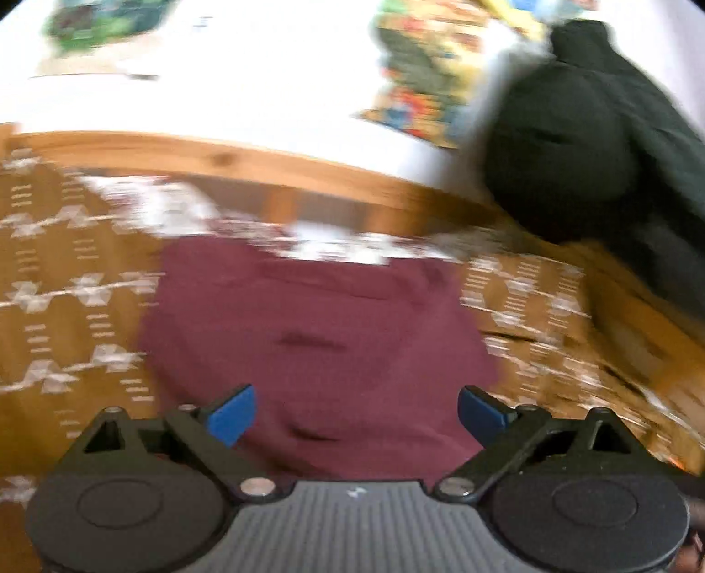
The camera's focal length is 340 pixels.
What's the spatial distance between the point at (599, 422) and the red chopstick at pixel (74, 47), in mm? I don't see the red chopstick anywhere in the frame.
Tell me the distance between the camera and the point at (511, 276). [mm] 506 mm
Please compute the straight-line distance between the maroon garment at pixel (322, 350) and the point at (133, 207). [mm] 297 mm
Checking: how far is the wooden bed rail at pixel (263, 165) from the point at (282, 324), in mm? 269 mm
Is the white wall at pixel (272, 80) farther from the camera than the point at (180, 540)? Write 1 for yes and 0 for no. 1
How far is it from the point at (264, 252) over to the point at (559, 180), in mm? 430 mm
